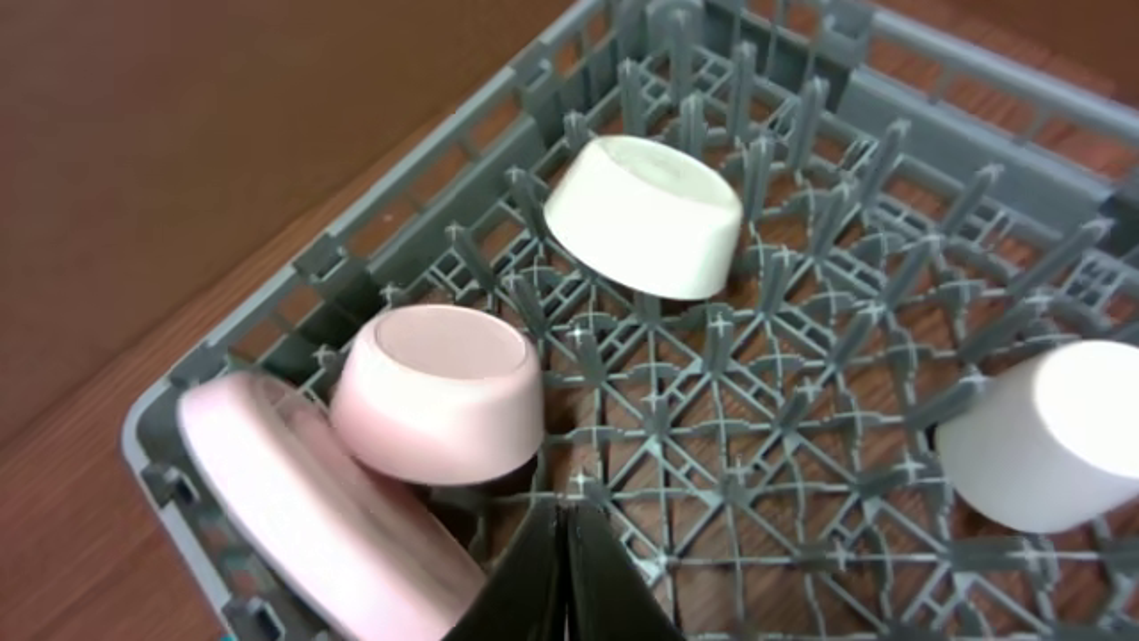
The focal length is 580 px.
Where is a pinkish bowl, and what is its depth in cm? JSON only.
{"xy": [436, 392], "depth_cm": 27.3}
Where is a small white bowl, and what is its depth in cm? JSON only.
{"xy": [645, 212], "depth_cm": 29.9}
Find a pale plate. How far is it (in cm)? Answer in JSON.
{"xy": [305, 517], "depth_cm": 19.2}
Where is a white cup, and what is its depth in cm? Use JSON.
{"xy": [1050, 437], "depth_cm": 22.6}
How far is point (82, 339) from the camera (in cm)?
43.9
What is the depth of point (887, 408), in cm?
33.7
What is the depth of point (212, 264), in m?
0.468
